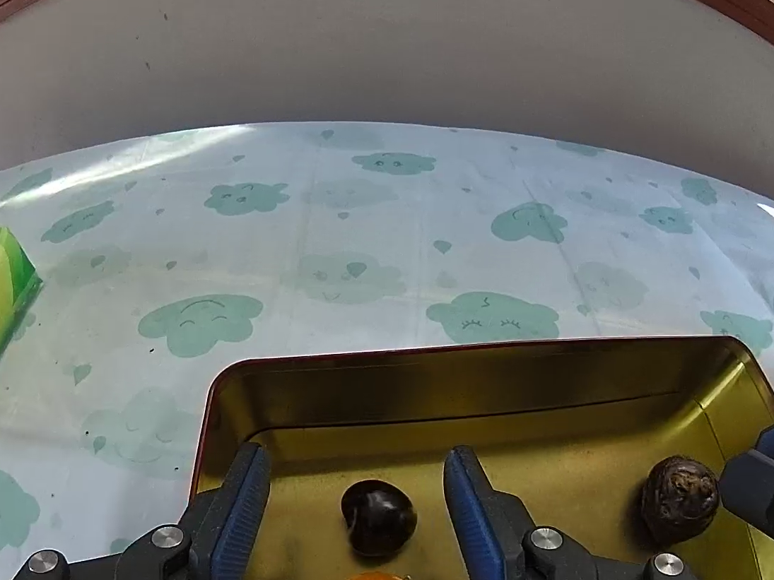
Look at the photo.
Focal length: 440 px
Comparing the gold tin tray and the dark plum, the more distant object is the gold tin tray.
Taking depth into account, the dark plum seen at (378, 516) and the gold tin tray seen at (495, 386) are 66 millimeters apart.
The real-world width of the dark plum is close to 24 millimeters.
